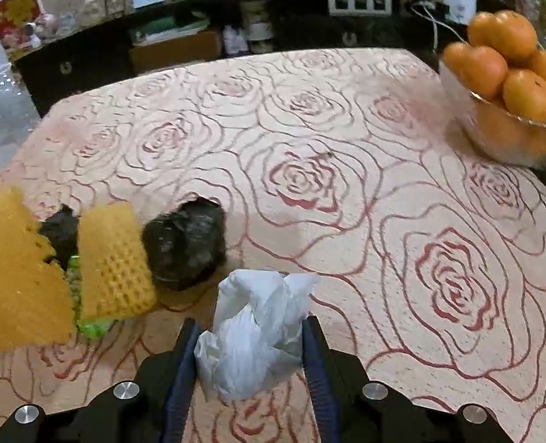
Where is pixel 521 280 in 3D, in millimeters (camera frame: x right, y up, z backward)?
(175, -37, -188)

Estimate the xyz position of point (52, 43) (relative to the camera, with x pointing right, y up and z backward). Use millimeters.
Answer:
(-858, 736, -1009)

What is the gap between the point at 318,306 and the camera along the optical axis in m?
0.194

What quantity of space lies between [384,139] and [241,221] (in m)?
0.166

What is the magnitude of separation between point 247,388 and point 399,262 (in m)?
0.148

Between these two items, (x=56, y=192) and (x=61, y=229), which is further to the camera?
(x=56, y=192)

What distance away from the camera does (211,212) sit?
0.650 feet

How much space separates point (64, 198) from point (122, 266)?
0.178 meters

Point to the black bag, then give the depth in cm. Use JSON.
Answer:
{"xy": [188, 242], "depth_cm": 18.2}

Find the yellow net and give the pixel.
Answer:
(7, 281)

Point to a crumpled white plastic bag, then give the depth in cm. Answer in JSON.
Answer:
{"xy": [254, 336], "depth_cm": 10.1}

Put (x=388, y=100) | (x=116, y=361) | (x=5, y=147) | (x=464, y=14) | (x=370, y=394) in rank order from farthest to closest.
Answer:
(x=5, y=147) → (x=464, y=14) → (x=388, y=100) → (x=116, y=361) → (x=370, y=394)

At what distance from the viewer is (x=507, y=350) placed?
0.514 ft

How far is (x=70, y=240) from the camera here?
0.207 m

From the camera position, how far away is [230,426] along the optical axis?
148mm

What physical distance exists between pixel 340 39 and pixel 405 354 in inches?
46.64

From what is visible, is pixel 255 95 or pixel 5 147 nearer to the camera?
pixel 255 95

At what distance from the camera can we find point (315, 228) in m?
0.238

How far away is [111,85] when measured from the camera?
0.518m

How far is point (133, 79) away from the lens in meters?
0.515
